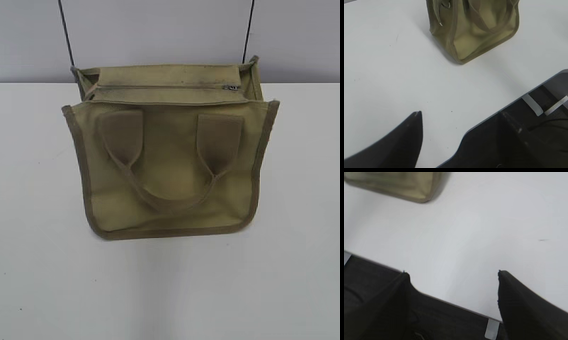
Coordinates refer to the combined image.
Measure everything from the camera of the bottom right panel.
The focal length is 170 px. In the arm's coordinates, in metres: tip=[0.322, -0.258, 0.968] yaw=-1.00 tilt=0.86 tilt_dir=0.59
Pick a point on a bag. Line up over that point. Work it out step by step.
Bag: pixel (407, 186)
Spot straight below the gripper: (456, 323)
Offset right in the image ≈ -0.098 m
Offset up in the image ≈ 0.252 m
Image right, in the arm's axes = (cos(yaw), sin(yaw)) = (cos(-1.00), sin(-1.00)) = (0.540, -0.841)
Image up, in the arm's axes = (-sin(yaw), cos(yaw)) = (0.841, 0.540)
Move = offset right × image right + offset up × image up = -0.098 × (0.540, -0.841) + 0.252 × (0.841, 0.540) = (0.159, 0.218) m
Goal = tip + move = (0.322, -0.258) + (0.159, 0.218) = (0.481, -0.040) m
Length of the move = √(0.159² + 0.218²) = 0.270 m
Lined up already (within 0.02 m)? 0.270 ≥ 0.02, so no
